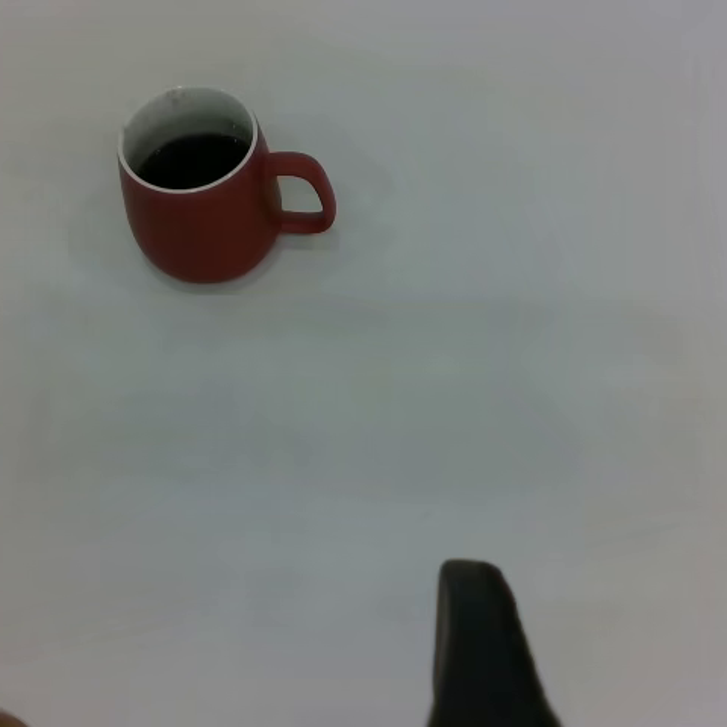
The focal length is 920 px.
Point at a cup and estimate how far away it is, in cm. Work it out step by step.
Pixel: (205, 190)
Edge pixels: (168, 90), (260, 261)
Size in the image = √((260 - 168)² + (261 - 90)²) = 194 px
Physical size ≈ 11.2 cm
Depth = focal length · physical size / size in the image = 920 · 11.2 / 194 = 53.1 cm
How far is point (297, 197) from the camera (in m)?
0.597
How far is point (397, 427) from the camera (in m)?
0.518
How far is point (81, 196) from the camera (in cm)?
60.8
